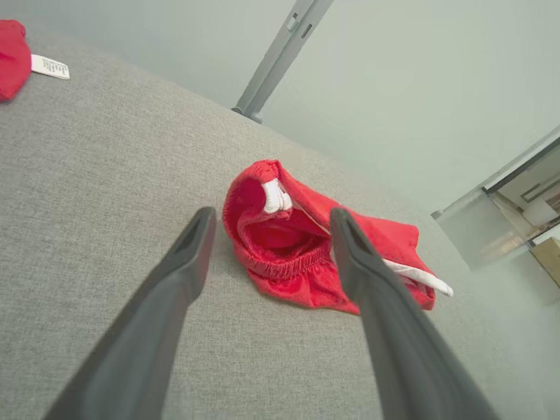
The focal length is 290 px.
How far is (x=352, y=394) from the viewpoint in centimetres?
23.1

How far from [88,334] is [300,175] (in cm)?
30.6

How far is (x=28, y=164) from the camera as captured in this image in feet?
0.587

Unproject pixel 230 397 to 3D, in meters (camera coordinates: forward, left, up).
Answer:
(0.177, 0.031, -0.117)

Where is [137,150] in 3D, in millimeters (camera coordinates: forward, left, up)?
(244, 126, 52)

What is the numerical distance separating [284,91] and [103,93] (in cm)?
54.5

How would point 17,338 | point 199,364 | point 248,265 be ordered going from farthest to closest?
point 248,265 > point 199,364 > point 17,338

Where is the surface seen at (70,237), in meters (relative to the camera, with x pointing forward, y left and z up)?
(0.170, 0.131, -0.018)

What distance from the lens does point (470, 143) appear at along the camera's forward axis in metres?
0.926

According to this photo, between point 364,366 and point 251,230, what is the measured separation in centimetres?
16.0

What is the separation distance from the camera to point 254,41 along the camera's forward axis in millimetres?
625

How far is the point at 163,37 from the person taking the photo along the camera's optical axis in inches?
22.85

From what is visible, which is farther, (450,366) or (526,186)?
(526,186)

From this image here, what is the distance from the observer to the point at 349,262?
3.48 inches

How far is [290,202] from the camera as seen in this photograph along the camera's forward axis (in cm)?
19.5

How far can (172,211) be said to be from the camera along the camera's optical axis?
228 millimetres

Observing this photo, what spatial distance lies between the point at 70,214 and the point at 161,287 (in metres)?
0.150

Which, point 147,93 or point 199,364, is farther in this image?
point 147,93

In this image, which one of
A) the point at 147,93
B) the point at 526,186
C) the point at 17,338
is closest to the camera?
the point at 17,338

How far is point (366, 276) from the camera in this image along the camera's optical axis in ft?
0.272

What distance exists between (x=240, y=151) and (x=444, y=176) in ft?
3.047

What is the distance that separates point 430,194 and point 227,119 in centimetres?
94.6
